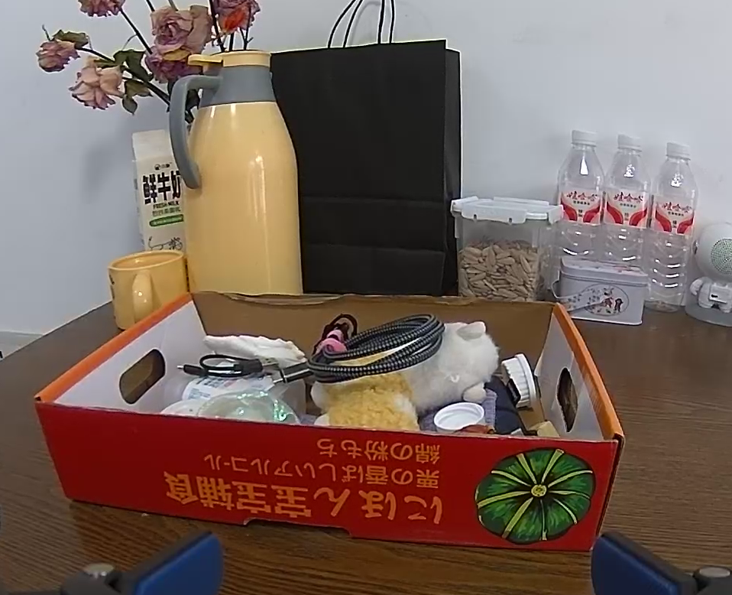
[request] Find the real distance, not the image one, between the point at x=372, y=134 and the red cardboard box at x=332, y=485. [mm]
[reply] 519 millimeters.
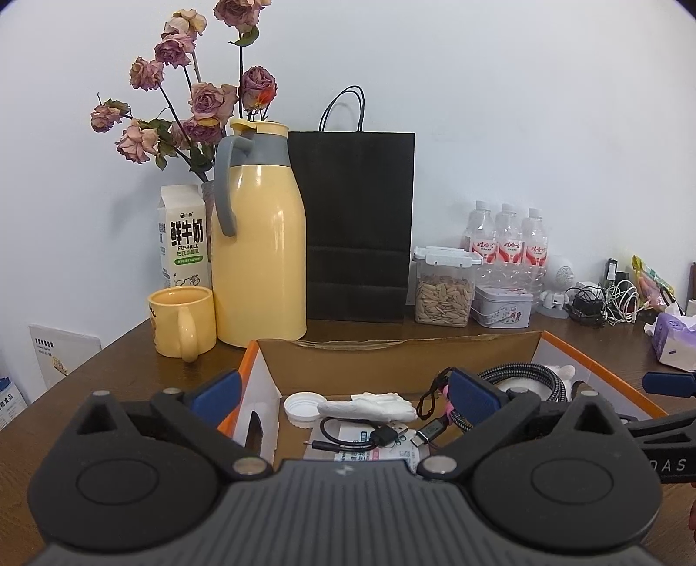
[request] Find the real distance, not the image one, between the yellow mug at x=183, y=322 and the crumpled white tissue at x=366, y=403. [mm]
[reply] 255 millimeters.
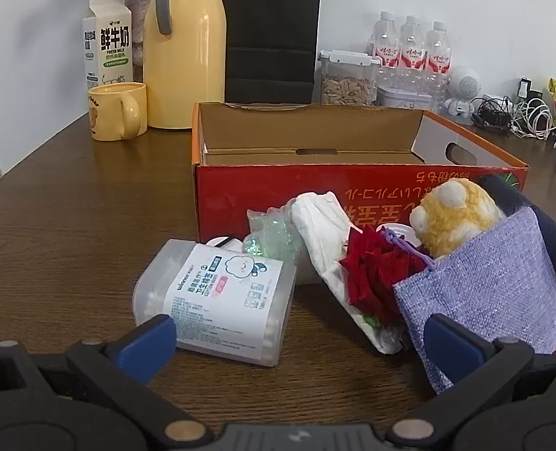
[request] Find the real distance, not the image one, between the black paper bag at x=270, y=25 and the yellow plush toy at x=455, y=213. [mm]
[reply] 572 millimeters.
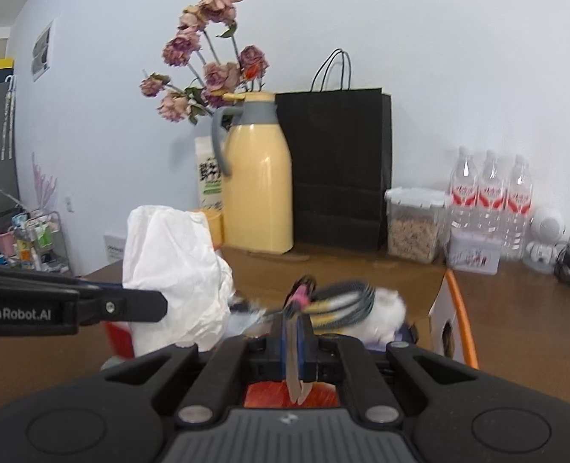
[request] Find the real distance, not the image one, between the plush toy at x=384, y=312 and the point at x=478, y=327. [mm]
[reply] 192 millimeters.
